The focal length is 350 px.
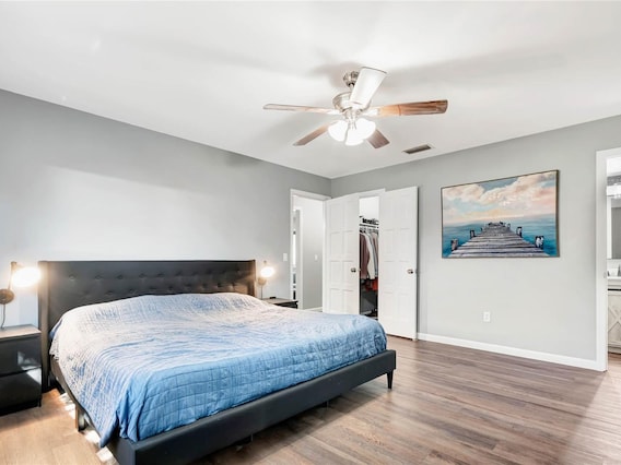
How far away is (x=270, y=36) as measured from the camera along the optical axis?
86.1 inches

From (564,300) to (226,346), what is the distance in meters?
3.53

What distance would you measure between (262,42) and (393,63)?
923mm

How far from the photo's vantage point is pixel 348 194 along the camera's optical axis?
5678mm

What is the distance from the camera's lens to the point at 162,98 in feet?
10.0

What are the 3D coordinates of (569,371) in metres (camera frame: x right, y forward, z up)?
(2.56, 3.41, -1.38)

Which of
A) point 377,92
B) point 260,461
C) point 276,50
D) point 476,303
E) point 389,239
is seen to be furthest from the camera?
point 389,239

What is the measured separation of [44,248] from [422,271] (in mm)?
4257

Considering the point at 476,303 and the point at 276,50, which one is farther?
the point at 476,303

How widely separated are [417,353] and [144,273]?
3164 mm

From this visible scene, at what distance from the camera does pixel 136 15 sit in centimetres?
202

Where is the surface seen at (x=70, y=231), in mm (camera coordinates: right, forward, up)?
(-2178, 3178, 5)

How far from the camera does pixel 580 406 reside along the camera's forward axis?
262 cm

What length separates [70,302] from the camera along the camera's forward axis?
121 inches

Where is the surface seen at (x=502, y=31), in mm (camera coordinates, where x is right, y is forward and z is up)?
(1176, 2115, 1235)

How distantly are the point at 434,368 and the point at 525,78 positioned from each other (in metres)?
2.74

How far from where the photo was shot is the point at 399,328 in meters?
4.90

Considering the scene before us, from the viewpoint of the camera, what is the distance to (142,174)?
3.69 meters

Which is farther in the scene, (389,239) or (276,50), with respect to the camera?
(389,239)

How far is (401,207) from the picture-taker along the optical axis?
4.97 metres

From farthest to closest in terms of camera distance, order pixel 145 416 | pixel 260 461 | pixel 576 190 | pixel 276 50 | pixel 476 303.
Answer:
pixel 476 303
pixel 576 190
pixel 276 50
pixel 260 461
pixel 145 416

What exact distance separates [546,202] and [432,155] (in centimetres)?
147

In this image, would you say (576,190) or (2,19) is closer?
(2,19)
